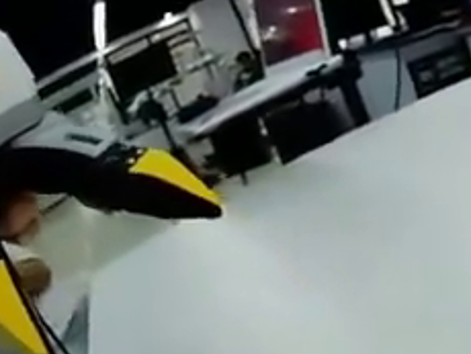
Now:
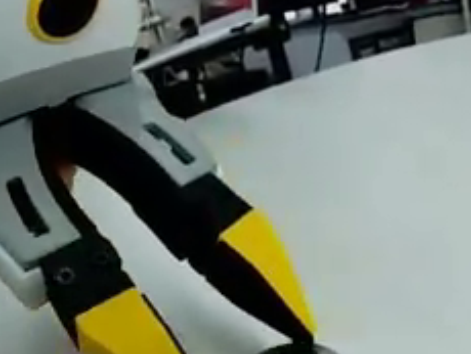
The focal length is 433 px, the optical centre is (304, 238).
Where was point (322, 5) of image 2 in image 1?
[373, 30]
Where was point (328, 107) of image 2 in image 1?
[427, 153]
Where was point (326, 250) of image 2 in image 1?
out of view
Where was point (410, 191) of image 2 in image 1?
out of view
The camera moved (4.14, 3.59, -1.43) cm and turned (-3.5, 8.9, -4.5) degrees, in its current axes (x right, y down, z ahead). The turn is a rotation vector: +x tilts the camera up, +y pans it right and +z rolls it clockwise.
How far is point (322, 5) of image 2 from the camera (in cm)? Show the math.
In image 1: (373, 30)
Lens distortion: too large to triangulate
Depth by eye ≈ 231.6 cm
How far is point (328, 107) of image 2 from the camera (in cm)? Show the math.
In image 1: (427, 153)
Lens distortion: too large to triangulate
Depth by eye ≈ 46.5 cm
